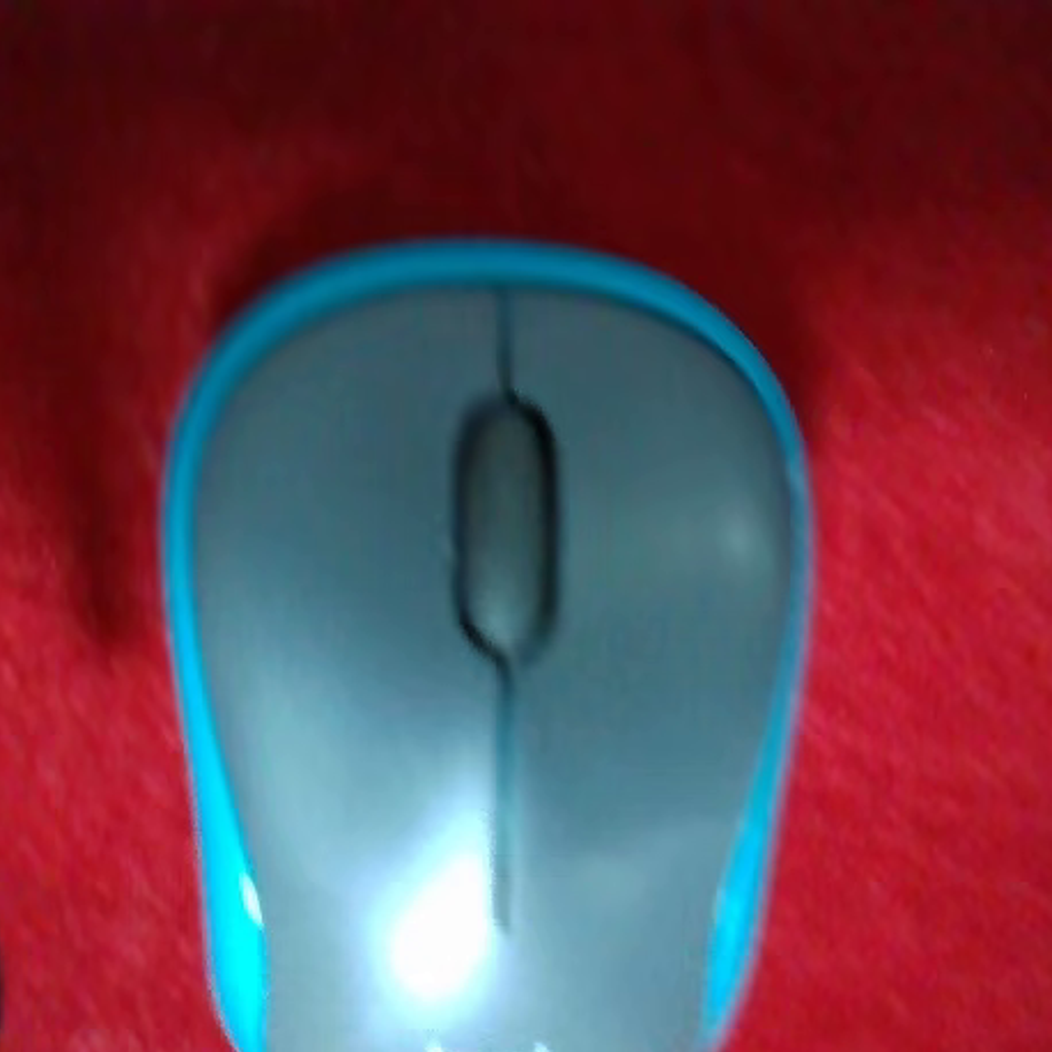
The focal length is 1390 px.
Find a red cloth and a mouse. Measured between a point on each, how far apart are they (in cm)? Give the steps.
Red cloth: pixel (958, 207), depth ≈ 13.0 cm
Mouse: pixel (488, 522), depth ≈ 11.7 cm
Difference in the image plane ≈ 5.2 cm
Depth difference = 13.0 − 11.7 = 1.3 cm
Distance = √(difference in the image plane² + depth difference²) = √(5.2² + 1.3²) = 5.4 cm
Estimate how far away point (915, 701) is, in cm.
15.5
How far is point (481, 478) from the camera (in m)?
0.116
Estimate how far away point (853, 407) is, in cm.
13.8
